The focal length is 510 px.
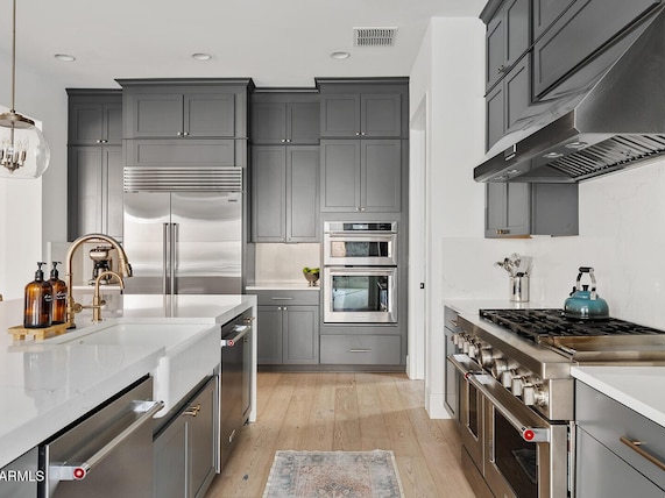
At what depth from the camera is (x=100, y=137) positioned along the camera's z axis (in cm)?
532

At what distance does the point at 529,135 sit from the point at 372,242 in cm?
293

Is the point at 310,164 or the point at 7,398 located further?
the point at 310,164

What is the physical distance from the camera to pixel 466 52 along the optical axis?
3.67 meters

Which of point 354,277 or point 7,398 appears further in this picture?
point 354,277

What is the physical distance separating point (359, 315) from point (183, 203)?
6.61ft

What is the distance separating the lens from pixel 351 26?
3804 millimetres

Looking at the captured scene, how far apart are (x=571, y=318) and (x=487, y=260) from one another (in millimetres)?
1301

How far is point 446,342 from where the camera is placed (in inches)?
140

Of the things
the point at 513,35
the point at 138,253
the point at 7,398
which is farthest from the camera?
the point at 138,253

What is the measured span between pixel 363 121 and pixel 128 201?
7.91 ft

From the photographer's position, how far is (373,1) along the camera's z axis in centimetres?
342

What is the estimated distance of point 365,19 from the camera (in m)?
3.69

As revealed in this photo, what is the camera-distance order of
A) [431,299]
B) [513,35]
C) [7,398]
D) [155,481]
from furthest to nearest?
[431,299] > [513,35] > [155,481] > [7,398]

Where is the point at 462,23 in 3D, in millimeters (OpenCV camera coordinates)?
(939, -1622, 3669)

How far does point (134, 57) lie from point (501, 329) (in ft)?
12.6

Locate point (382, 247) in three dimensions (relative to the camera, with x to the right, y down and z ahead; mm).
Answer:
(485, -17, 4936)

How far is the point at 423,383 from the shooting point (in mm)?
4603

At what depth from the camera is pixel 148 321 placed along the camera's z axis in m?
2.28

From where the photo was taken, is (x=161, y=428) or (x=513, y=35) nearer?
(x=161, y=428)

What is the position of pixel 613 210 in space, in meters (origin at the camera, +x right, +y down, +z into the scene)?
(1.34, -0.19, 2.44)

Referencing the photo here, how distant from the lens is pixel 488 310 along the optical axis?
2.88 metres

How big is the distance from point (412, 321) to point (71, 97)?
4.17 m
